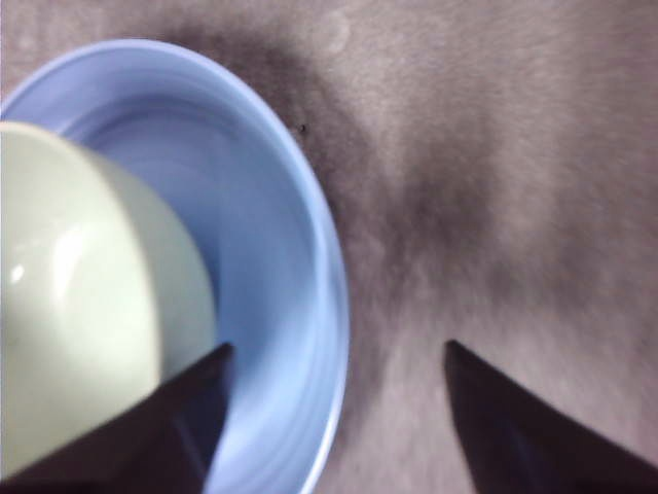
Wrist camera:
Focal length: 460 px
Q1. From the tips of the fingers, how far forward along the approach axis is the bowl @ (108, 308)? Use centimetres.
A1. 6.5 centimetres

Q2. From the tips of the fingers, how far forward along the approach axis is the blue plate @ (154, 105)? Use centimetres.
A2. 9.7 centimetres

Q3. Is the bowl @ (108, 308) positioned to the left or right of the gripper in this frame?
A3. Left

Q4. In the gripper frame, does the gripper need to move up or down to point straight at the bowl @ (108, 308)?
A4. Down

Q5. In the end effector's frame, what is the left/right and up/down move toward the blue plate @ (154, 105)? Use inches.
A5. Left: 3.0 inches, up: 2.2 inches

